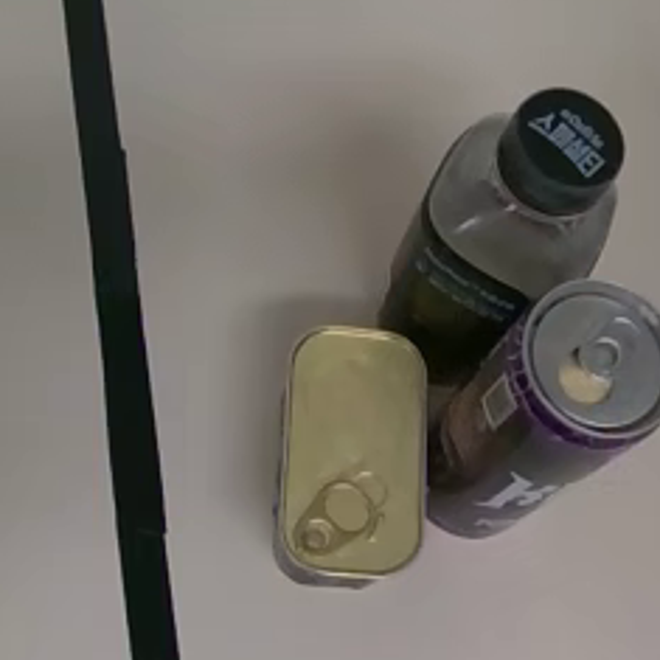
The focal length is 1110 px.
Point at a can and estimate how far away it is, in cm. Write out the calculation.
Pixel: (579, 383)
Endpoints: (486, 357), (597, 468)
Apparent size = √((597 − 486)² + (468 − 357)²) = 157 px
Actual size ≈ 5.2 cm
Depth = focal length × actual size ÷ apparent size = 1110 × 5.2 ÷ 157 = 36.8 cm
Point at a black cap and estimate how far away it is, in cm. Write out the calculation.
Pixel: (560, 153)
Endpoints: (533, 207), (589, 96)
Apparent size = √((589 − 533)² + (207 − 96)²) = 124 px
Actual size ≈ 4.2 cm
Depth = focal length × actual size ÷ apparent size = 1110 × 4.2 ÷ 124 = 37.6 cm
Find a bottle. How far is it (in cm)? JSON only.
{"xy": [515, 209], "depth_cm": 37.6}
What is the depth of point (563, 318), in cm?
35.6
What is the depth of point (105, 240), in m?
0.488
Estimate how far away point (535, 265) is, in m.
0.389
